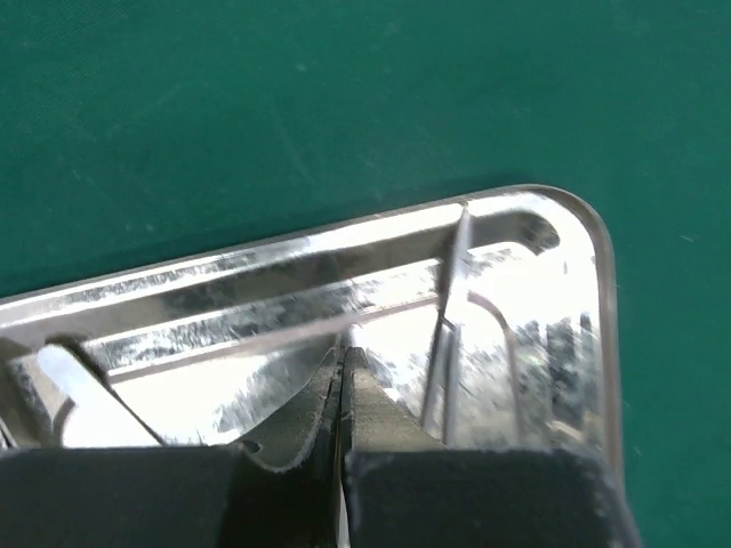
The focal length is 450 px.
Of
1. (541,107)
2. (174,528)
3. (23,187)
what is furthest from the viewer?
(541,107)

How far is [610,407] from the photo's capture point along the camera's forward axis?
0.186 meters

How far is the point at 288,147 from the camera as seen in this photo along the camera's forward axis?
144 mm

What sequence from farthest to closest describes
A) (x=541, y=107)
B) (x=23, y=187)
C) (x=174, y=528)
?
(x=541, y=107), (x=23, y=187), (x=174, y=528)

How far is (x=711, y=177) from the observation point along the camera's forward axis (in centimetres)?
17.3

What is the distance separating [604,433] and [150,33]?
0.224m

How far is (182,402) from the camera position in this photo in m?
0.156

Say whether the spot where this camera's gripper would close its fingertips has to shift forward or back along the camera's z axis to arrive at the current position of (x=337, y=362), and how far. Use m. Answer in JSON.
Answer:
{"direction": "back", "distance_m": 0.023}

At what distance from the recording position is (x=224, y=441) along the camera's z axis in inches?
6.34

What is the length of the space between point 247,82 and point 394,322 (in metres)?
0.093

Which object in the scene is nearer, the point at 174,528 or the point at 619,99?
the point at 174,528

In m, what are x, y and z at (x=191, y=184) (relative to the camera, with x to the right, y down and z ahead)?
(-0.058, -0.030, 0.141)

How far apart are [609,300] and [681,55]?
0.093 m

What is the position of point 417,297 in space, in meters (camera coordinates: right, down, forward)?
(0.016, 0.007, 0.160)

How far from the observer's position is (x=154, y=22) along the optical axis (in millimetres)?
130

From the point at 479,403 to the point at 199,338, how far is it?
0.108 metres

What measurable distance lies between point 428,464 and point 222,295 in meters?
0.129

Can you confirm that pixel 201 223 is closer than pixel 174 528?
No

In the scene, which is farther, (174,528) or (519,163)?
(519,163)

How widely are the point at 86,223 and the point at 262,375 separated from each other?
0.246 ft

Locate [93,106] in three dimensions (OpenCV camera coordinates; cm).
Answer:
(-8.4, -5.1, 13.2)

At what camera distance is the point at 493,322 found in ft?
0.552

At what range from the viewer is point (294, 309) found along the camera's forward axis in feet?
0.506

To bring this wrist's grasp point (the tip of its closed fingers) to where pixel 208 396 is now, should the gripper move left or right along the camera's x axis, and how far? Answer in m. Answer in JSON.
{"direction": "left", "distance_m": 0.050}

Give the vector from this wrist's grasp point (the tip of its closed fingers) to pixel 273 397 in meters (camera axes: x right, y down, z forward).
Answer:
(-0.028, 0.019, 0.012)

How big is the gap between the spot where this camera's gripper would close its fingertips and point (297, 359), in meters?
0.022

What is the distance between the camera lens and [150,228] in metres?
0.142
